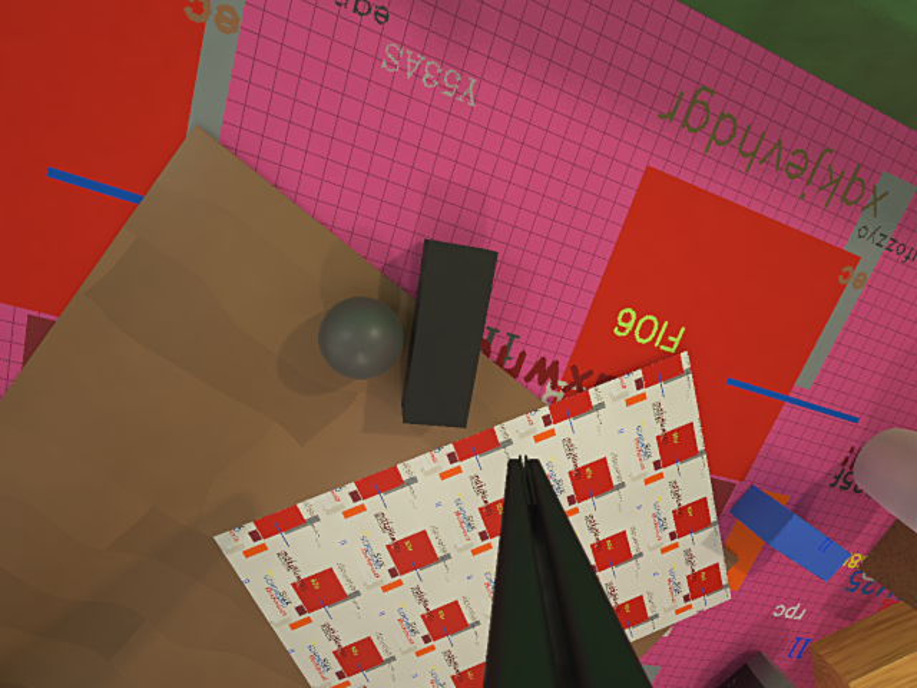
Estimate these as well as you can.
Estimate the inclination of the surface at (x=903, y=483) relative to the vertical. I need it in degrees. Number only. 9
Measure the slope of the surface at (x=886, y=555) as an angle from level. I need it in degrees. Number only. 90
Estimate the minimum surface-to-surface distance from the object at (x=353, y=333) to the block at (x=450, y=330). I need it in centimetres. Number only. 0.5
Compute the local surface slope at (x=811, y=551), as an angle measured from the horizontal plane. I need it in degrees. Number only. 0
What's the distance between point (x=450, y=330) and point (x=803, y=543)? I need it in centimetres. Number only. 27.2
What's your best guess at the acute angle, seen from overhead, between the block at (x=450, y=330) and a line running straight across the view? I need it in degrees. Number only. 81
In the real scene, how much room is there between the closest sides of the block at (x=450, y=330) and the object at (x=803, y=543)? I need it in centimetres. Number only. 21.6
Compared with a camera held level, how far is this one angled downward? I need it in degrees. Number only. 72
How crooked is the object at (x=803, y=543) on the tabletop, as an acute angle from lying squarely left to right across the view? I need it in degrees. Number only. 35
